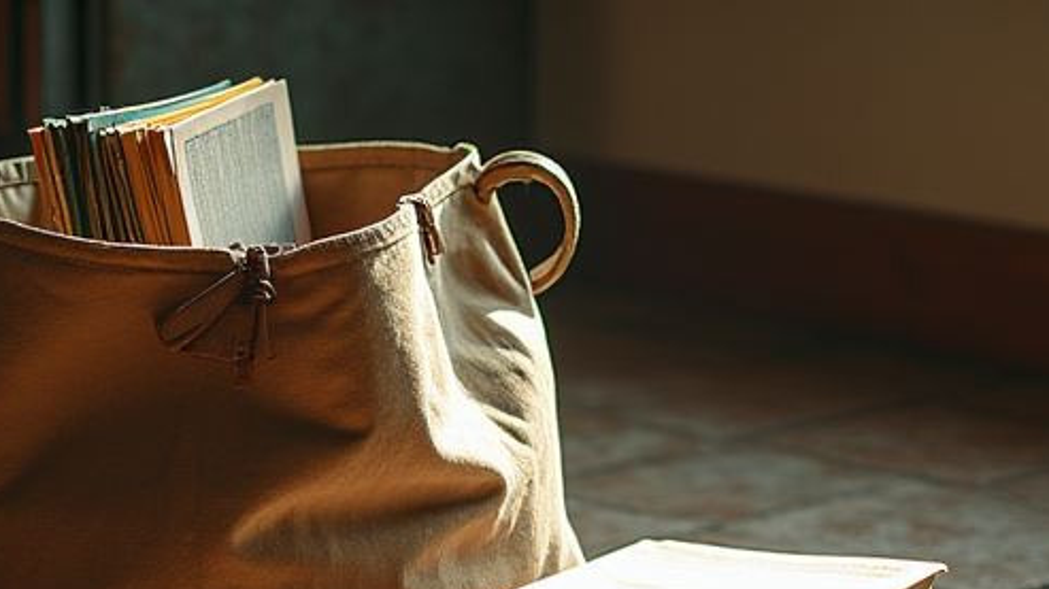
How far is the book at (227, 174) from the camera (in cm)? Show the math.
Opposite edges: (270, 80), (270, 246)
True span ≈ 11.1 cm
Span in pixels = 246 - 80 = 166 px
Focal length ≈ 4130 px
Depth = focal length * true span / span in pixels = 4130 * 11.1 / 166 = 276.2 cm
